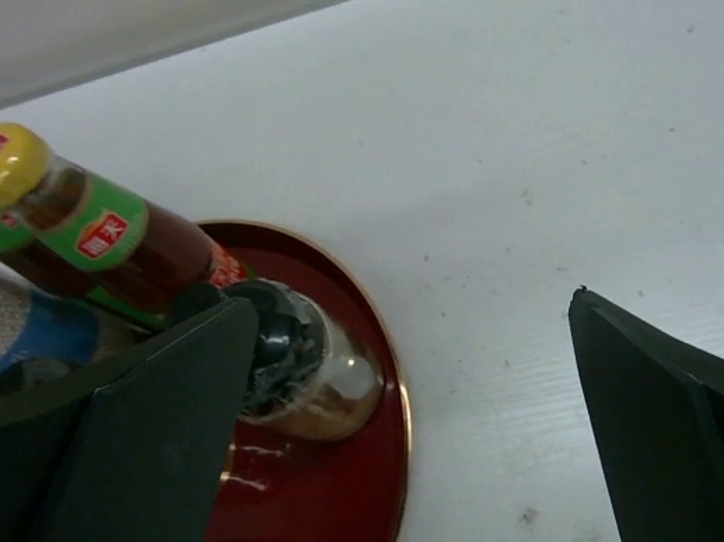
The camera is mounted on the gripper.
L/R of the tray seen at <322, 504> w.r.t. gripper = left
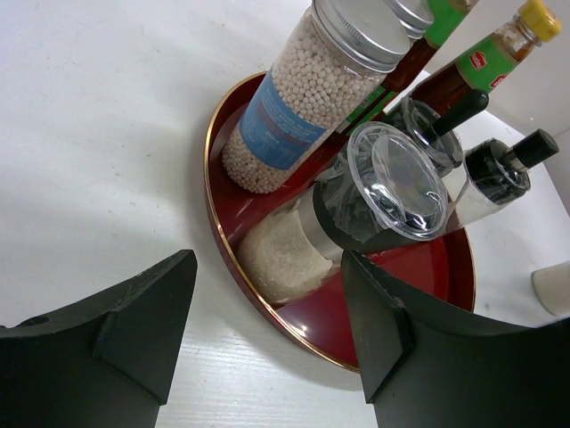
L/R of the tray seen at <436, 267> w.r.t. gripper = right
